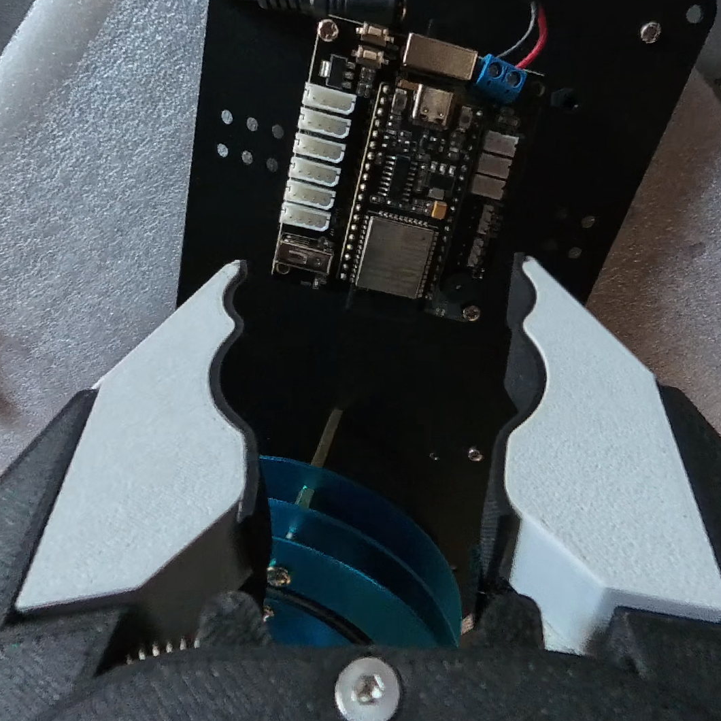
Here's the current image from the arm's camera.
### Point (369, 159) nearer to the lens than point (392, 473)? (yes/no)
yes

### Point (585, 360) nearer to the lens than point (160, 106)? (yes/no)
yes

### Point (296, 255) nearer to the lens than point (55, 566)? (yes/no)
no

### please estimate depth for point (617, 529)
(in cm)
6.9cm

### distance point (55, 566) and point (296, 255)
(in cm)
9.0cm

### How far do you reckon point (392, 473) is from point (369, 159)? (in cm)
12.4cm

